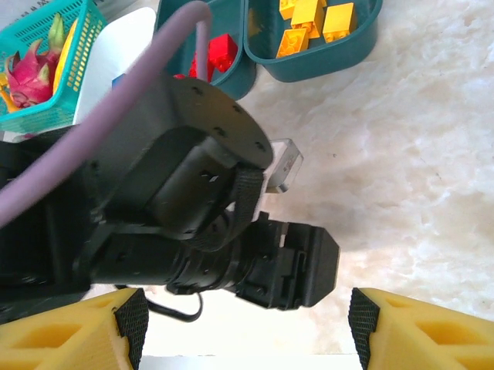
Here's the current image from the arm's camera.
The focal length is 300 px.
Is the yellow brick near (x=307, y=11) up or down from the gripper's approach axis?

up

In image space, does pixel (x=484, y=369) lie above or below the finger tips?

below

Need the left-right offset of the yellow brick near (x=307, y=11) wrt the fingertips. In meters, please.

0.079m right

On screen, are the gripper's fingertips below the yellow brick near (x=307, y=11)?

yes

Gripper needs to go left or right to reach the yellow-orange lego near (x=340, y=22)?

right

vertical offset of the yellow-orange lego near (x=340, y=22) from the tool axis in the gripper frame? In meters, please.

0.095m up

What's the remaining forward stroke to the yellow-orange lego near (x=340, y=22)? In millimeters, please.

approx. 345mm

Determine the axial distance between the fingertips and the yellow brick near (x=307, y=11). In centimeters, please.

approx. 38.3cm

